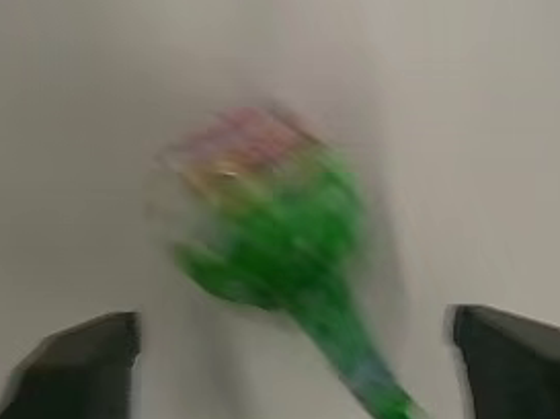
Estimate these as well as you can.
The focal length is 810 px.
<question>What is the distance between the camera and the spot at <331, 270>?</question>
<answer>4.1 in</answer>
<question>Need depth of the spot at <142, 79> from the camera.</question>
<answer>4.4 in</answer>
<question>Looking at this photo, what's the depth of the spot at <429, 194>?</question>
<answer>4.7 in</answer>
<question>How far does the camera sit from the spot at <316, 204>?</question>
<answer>4.1 in</answer>
<question>What is the distance between the camera and the spot at <357, 101>?</question>
<answer>4.6 in</answer>
<question>how about the spot at <318, 331>, is it farther than 9 in from the camera
Return a boolean.</question>
<answer>False</answer>
<question>How far back from the lens is the spot at <405, 288>?</question>
<answer>4.5 in</answer>
<question>Tell me the distance between the spot at <405, 288> and the spot at <429, 194>.</question>
<answer>0.6 in</answer>
